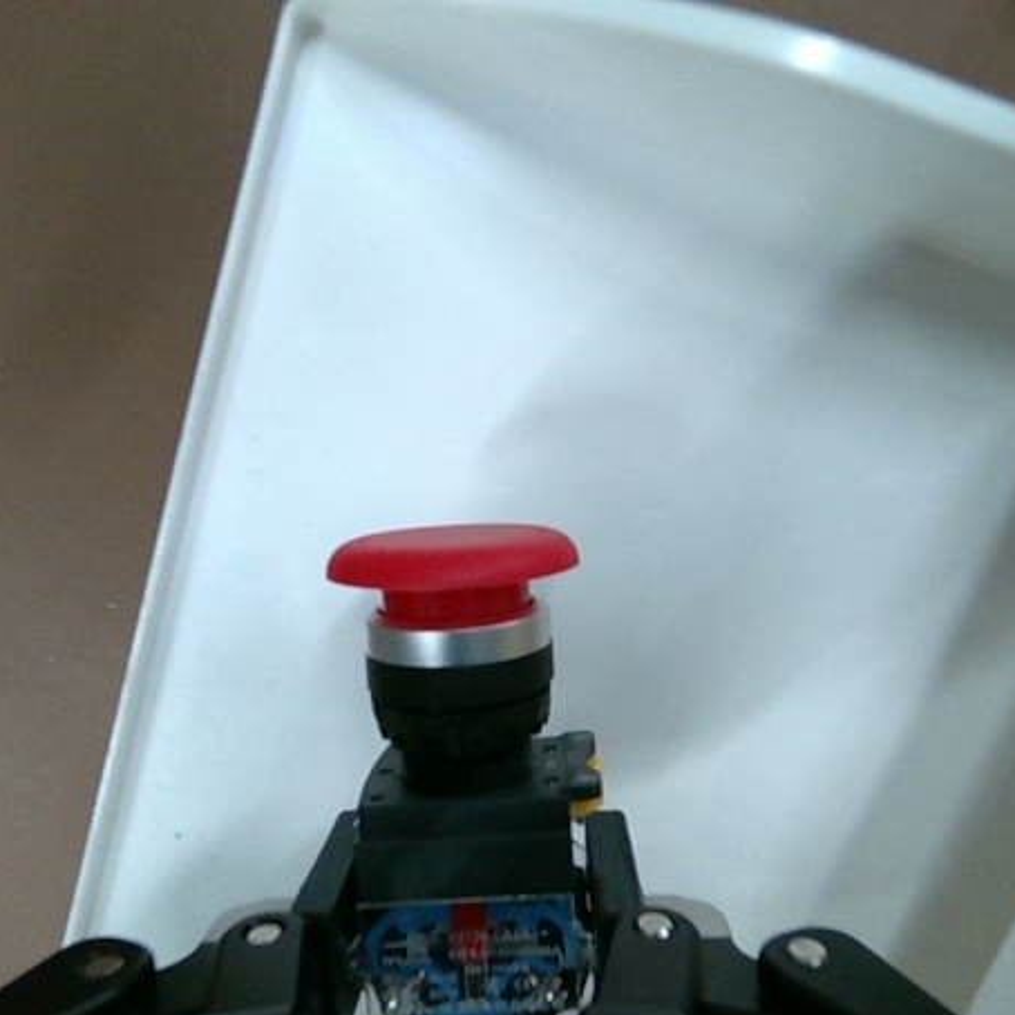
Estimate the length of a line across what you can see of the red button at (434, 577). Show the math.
Real size ≈ 3.4 cm
Endpoints: (339, 581), (555, 573)
Apparent size = √((555 − 339)² + (581 − 573)²) = 216 px
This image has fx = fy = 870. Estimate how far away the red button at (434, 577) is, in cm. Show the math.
Depth = focal length × real size ÷ apparent size = 870 × 3.4 ÷ 216 = 13.7 cm
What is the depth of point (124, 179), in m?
0.303
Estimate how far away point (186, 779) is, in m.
0.190
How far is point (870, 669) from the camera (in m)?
0.191
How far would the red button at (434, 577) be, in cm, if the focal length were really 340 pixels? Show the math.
Depth = focal length × real size ÷ apparent size = 340 × 3.4 ÷ 216 = 5.4 cm
